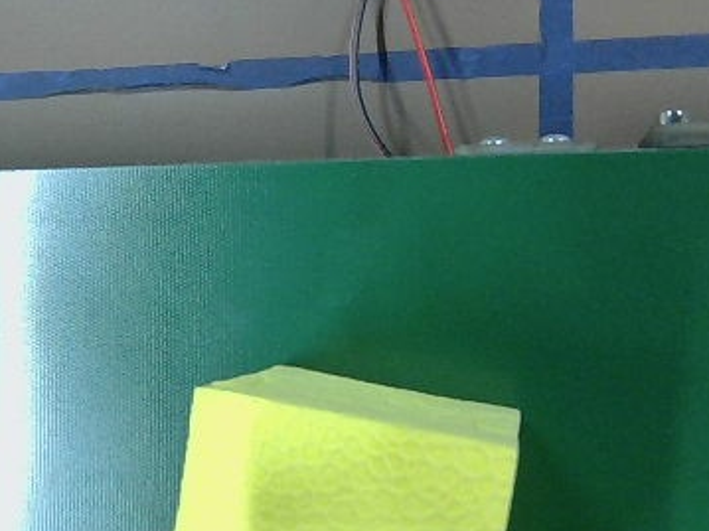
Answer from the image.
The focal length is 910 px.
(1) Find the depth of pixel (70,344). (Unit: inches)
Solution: Around 9.3 inches.
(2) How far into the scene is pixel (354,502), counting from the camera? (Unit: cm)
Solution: Approximately 16.2 centimeters.
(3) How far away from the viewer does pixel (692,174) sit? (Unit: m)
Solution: Around 0.213 meters.
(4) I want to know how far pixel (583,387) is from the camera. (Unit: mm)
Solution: Looks like 216 millimeters.
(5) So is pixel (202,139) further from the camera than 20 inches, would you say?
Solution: No.
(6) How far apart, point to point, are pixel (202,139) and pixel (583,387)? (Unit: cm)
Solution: Somewhere around 15.6 centimeters.
